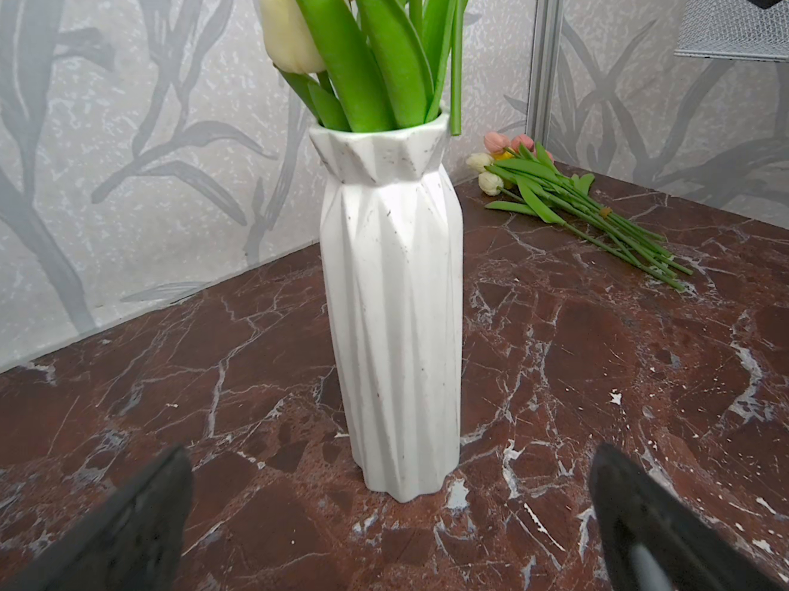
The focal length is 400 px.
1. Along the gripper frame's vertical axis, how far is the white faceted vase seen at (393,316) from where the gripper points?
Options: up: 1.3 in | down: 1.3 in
down: 1.3 in
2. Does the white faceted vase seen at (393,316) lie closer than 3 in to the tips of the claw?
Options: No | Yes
No
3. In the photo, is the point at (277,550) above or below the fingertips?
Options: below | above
below
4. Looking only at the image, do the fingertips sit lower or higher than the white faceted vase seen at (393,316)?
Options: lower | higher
lower
